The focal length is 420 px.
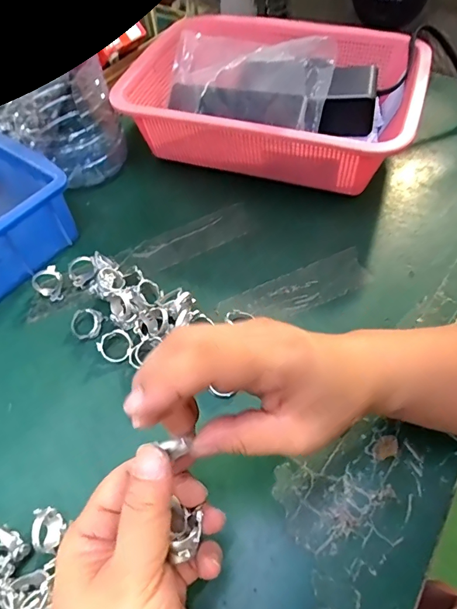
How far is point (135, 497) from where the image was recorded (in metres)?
0.185

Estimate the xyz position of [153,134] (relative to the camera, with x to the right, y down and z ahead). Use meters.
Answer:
(-0.079, -0.178, 0.442)

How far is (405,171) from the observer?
1.497ft

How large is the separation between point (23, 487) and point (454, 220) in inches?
17.31

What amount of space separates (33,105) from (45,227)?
18.0cm

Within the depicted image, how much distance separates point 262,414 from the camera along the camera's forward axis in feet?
0.684

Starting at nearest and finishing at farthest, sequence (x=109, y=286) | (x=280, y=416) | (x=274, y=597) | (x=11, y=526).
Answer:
(x=280, y=416) < (x=274, y=597) < (x=11, y=526) < (x=109, y=286)

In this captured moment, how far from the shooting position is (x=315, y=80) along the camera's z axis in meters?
0.417

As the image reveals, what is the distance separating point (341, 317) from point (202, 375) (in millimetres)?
211

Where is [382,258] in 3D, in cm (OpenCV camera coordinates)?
(14.3, -4.3, 39.1)

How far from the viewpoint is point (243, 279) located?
0.382 meters

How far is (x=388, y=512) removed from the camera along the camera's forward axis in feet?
0.888

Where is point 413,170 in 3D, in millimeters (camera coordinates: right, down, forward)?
(201, -146, 459)

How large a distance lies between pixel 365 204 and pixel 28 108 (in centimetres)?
38.2

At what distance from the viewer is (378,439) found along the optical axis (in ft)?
0.974

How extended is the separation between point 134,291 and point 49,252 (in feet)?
0.342

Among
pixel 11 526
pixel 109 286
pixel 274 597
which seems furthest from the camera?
pixel 109 286

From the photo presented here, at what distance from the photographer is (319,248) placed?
0.410m

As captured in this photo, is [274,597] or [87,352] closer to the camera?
[274,597]

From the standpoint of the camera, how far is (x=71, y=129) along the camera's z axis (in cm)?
50.3

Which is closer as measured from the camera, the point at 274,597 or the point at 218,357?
the point at 218,357

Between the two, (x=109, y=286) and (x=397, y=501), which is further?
(x=109, y=286)

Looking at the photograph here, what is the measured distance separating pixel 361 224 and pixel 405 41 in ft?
0.708
